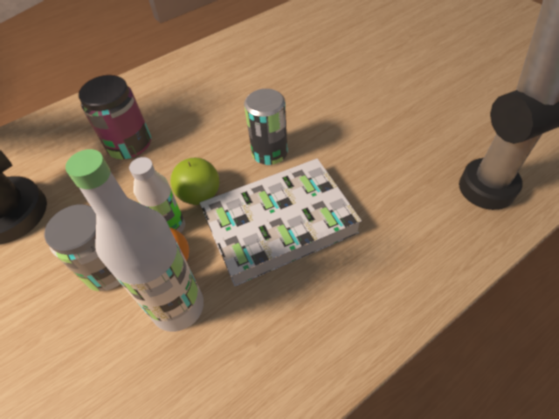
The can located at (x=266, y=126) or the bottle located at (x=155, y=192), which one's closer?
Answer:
The bottle.
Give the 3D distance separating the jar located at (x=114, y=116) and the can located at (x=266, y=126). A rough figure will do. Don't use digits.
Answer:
Twenty-five centimetres.
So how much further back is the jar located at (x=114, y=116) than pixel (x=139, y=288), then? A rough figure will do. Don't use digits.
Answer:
Twenty-three centimetres.
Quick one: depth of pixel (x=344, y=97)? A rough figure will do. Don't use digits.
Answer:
Eighty-two centimetres.
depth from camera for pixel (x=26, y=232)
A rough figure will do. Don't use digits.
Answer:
Sixty-six centimetres.
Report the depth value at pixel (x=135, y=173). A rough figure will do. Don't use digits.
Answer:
Fifty-three centimetres.
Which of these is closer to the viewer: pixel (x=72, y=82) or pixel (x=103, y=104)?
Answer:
Pixel (x=103, y=104).
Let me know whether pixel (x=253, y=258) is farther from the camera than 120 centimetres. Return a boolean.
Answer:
False
